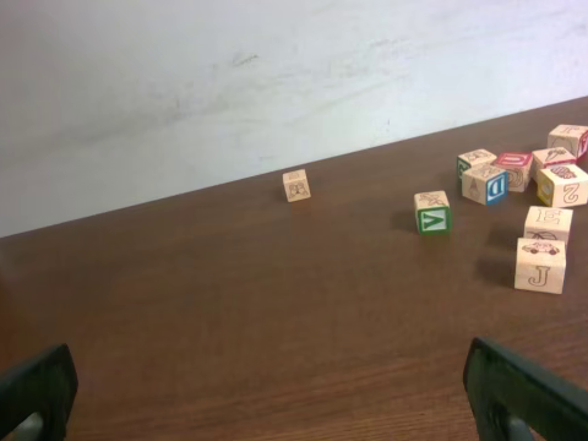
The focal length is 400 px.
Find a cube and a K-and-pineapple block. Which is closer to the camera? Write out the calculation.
Cube: pixel (539, 273), depth ~ 29.3 cm
K-and-pineapple block: pixel (431, 202), depth ~ 39.0 cm
Comparison: 29.3 < 39.0
Closer: cube
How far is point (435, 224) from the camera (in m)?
0.391
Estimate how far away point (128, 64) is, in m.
0.555
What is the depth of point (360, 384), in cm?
27.3
